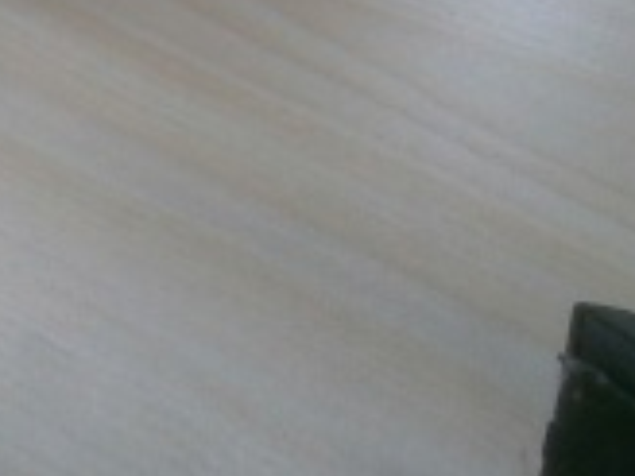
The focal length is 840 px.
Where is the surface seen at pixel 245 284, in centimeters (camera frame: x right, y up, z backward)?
(-1.5, -0.9, -16.9)

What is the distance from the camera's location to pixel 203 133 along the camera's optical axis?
188 millimetres

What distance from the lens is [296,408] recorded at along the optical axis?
0.157 meters

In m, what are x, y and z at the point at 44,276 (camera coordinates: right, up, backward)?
(-0.056, -0.008, -0.165)

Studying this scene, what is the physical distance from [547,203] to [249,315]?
0.068 meters

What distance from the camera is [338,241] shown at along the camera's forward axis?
0.580ft

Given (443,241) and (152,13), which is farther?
(152,13)

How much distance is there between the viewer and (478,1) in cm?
21.7

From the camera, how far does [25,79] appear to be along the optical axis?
19.1 centimetres

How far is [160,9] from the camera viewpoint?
20.7 cm

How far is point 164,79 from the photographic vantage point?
19.5 cm

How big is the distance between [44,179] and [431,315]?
0.282 ft

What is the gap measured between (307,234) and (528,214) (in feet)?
0.151

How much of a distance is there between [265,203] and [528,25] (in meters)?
0.082

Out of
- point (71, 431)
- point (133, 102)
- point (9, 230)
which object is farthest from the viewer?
point (133, 102)

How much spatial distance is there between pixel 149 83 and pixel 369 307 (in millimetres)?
74

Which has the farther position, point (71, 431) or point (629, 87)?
point (629, 87)

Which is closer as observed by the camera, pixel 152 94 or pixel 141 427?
pixel 141 427

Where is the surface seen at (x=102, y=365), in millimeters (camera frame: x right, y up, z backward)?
(-41, -25, -156)

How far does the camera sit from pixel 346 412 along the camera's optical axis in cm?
15.8

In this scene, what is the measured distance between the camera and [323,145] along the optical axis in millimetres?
190

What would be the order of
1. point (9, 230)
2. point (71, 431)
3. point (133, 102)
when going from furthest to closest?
point (133, 102) > point (9, 230) > point (71, 431)
